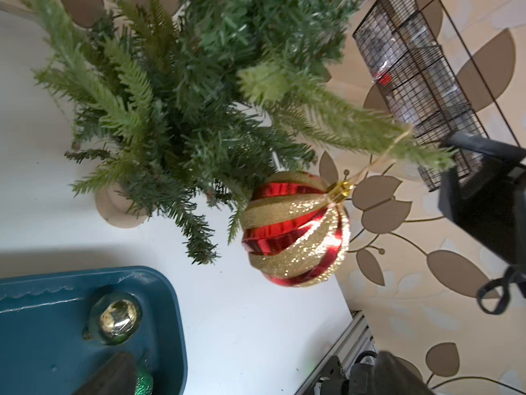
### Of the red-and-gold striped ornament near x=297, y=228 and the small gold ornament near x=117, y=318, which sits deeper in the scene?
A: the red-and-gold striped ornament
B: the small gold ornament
B

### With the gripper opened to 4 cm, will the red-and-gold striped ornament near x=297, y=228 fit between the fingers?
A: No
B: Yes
A

